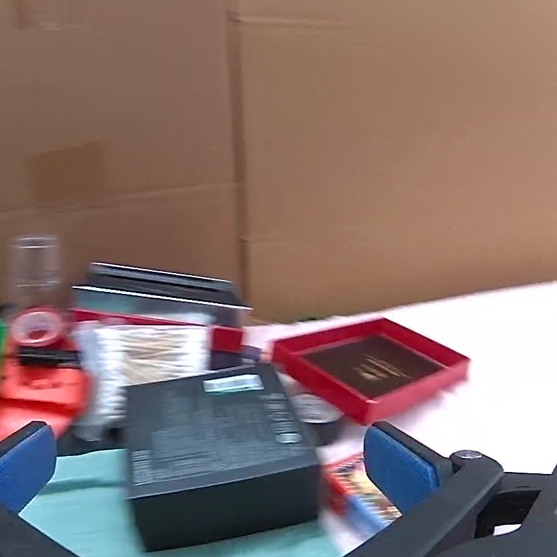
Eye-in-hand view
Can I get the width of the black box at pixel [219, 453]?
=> 9.2 cm
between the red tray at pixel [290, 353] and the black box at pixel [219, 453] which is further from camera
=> the red tray
